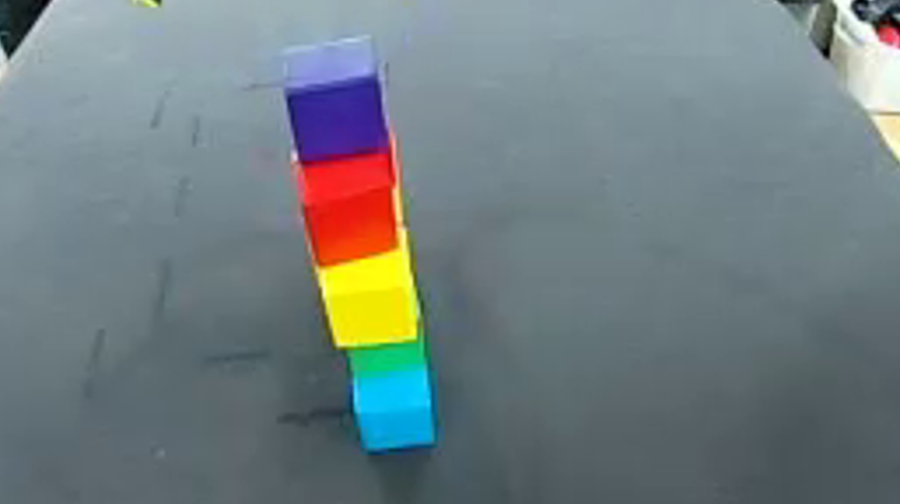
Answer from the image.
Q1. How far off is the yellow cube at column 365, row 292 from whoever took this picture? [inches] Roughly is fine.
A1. 10 inches

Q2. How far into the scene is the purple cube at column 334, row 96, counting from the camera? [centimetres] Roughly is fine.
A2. 22 centimetres

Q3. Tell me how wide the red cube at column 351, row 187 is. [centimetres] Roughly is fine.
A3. 3 centimetres

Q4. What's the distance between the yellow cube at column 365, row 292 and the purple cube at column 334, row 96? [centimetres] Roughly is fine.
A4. 7 centimetres

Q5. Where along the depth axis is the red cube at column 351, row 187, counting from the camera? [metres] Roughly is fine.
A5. 0.23 metres

